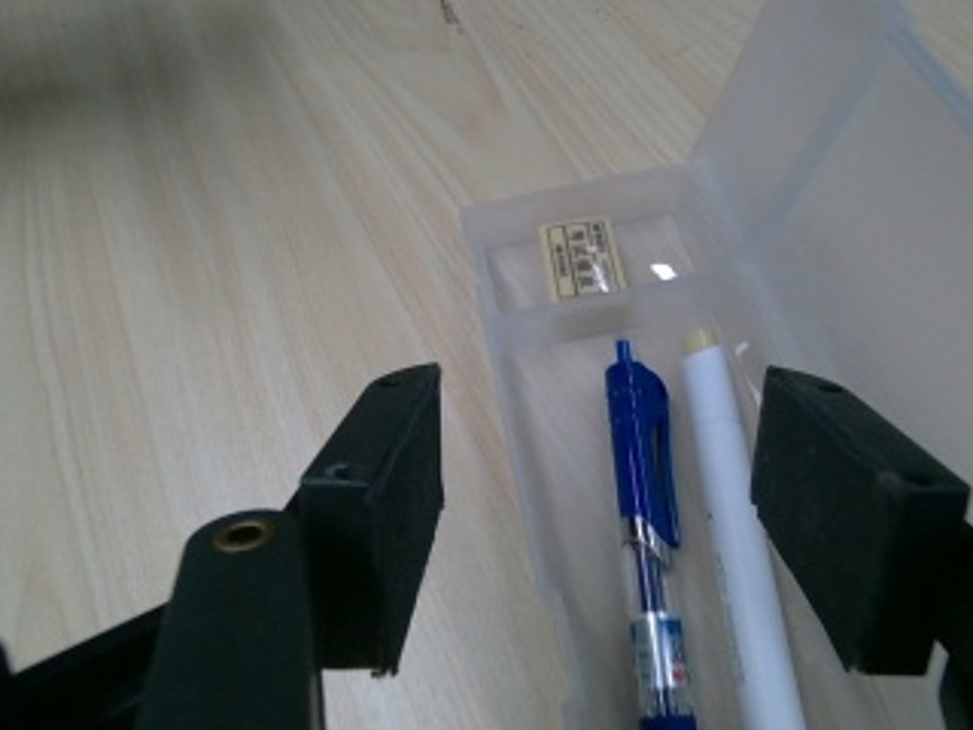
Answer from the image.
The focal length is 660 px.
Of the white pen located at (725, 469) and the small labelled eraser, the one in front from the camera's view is the white pen.
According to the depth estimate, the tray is 17.3 centimeters from the camera.
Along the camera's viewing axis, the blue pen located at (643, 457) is 16.7 centimeters out.
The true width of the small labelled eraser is 2.1 centimeters.
